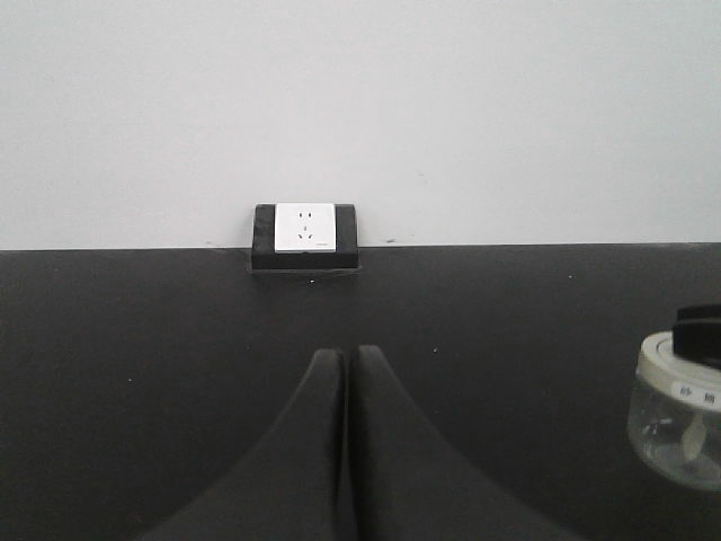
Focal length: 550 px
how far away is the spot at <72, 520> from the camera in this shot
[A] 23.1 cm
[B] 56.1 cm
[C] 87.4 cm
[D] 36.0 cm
[D]

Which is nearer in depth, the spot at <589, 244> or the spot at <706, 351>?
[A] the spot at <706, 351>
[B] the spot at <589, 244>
[A]

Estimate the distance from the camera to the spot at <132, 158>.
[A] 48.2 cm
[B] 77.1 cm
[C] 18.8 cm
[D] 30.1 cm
[B]

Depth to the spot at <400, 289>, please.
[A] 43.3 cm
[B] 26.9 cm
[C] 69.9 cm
[C]

